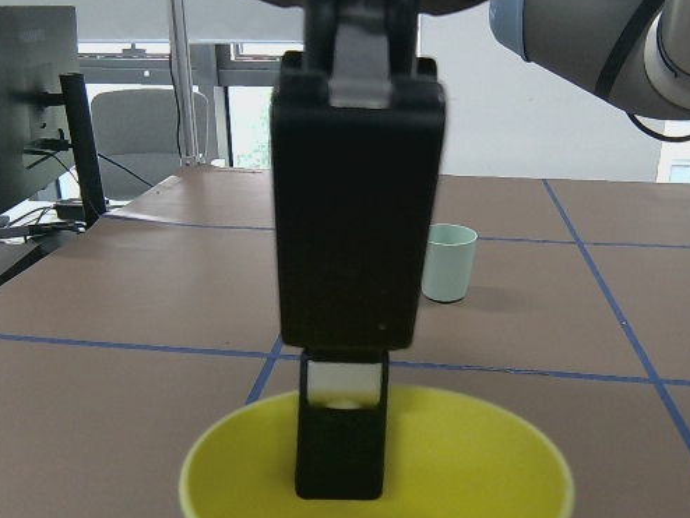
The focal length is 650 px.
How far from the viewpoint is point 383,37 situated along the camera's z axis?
112mm

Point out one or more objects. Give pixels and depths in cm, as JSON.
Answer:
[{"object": "yellow cup", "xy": [384, 497], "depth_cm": 19.4}, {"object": "green cup", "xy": [449, 263], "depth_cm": 80.2}]

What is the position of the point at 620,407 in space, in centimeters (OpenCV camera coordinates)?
(26.5, 14.2, 61.6)

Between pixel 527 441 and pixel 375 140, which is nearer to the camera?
pixel 375 140

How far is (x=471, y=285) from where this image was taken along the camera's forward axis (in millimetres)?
875

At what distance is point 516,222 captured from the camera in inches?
43.86

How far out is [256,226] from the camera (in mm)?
1086

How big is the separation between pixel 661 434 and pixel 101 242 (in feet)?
2.69

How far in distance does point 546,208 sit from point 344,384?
3.652 feet

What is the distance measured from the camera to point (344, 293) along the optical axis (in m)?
0.12

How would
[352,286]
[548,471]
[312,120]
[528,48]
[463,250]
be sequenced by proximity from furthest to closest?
[463,250] > [528,48] > [548,471] > [352,286] > [312,120]

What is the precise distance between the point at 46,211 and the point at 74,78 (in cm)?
35.9

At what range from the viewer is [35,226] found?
124.8cm

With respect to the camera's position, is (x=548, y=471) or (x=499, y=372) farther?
(x=499, y=372)

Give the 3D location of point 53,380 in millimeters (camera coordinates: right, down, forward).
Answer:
(-290, 121, 662)

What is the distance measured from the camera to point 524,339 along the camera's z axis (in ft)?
2.42

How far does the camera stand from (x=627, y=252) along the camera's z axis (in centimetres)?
98.8

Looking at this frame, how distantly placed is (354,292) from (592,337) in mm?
689
